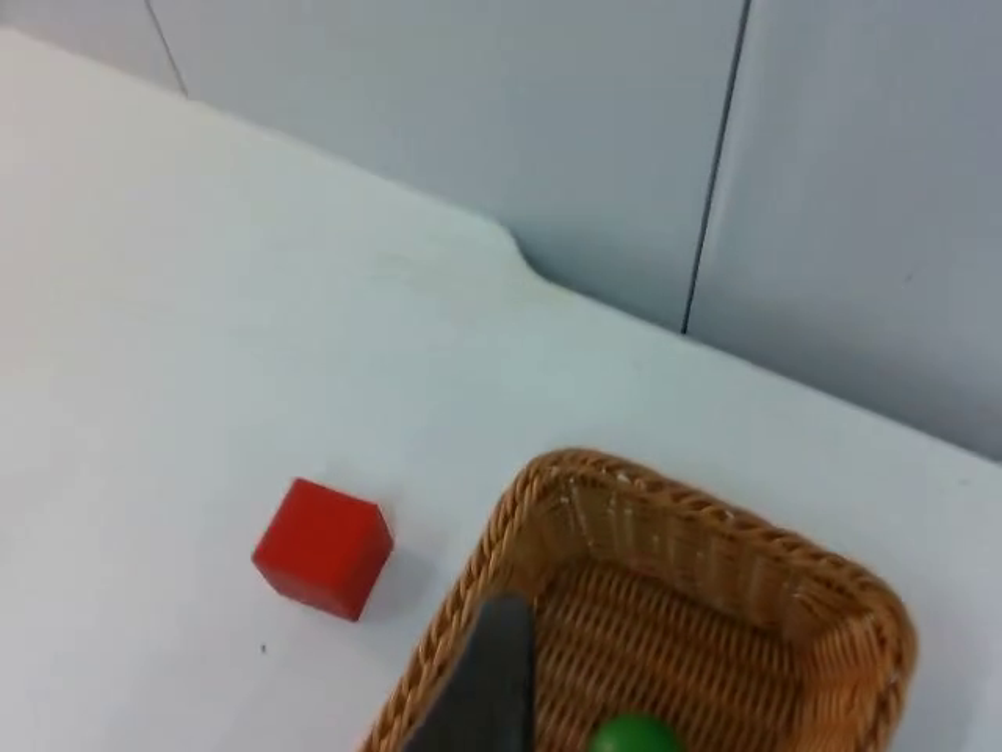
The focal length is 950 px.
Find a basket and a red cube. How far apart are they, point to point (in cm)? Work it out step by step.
Basket: pixel (694, 614), depth ~ 47.6 cm
Red cube: pixel (324, 547), depth ~ 46.8 cm
Difference in the image plane ~ 18.6 cm
Depth difference = 47.6 - 46.8 = 0.8 cm
Straight-line distance = sqrt(difference in the image plane**2 + depth difference**2) = sqrt(18.6**2 + 0.8**2) = 18.6 cm
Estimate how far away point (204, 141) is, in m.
0.690
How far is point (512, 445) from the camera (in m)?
0.548
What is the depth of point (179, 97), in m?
0.715
